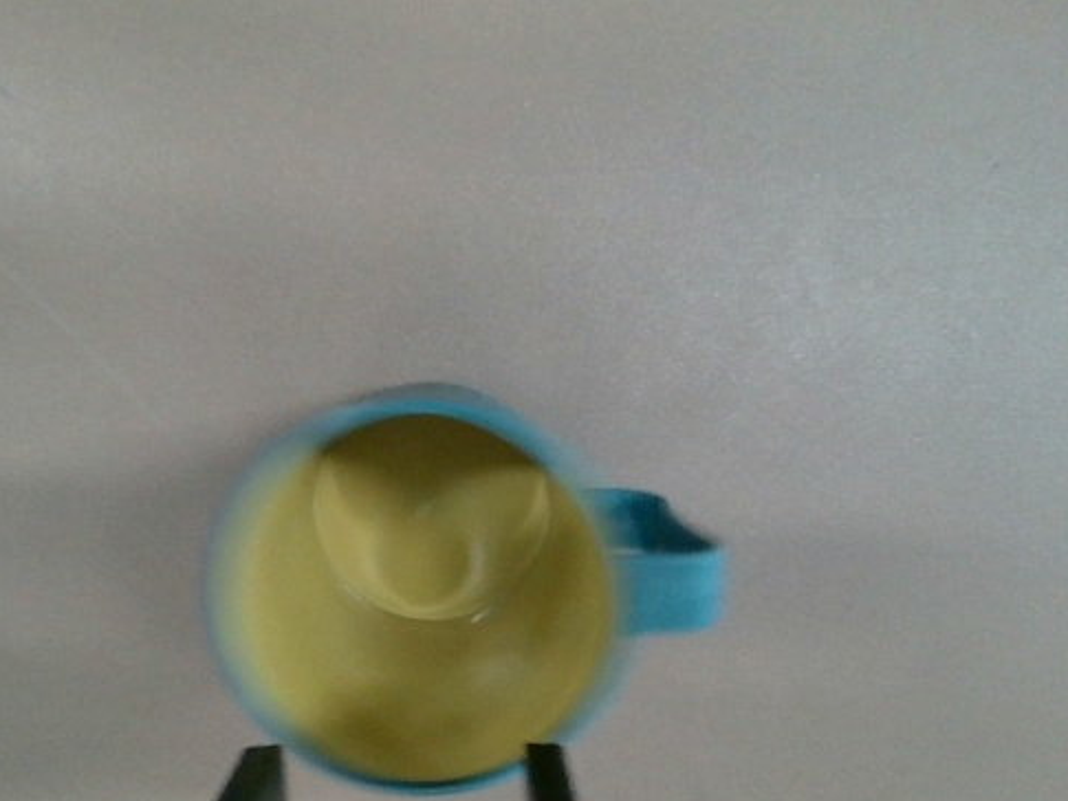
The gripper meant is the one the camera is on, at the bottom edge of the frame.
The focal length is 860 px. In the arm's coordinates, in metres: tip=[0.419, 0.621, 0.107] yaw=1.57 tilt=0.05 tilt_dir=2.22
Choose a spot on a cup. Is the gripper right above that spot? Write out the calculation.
Cup: pixel (426, 595)
Going straight down, the gripper lands at: (406, 682)
Offset right in the picture ≈ 0.006 m
Offset up in the picture ≈ 0.018 m
Picture right, in the arm's axes = (cos(yaw), sin(yaw)) = (cos(1.57), sin(1.57)) = (0.001, 1.000)
Picture up, in the arm's axes = (-sin(yaw), cos(yaw)) = (-1.000, 0.001)
Move = offset right × picture right + offset up × picture up = 0.006 × (0.001, 1.000) + 0.018 × (-1.000, 0.001) = (-0.018, 0.006) m
New position = tip + move = (0.419, 0.621) + (-0.018, 0.006) = (0.401, 0.627) m
Distance to move = √((-0.018)² + 0.006²) = 0.019 m
Lined up (within 0.02 m)? 0.019 < 0.02, so yes
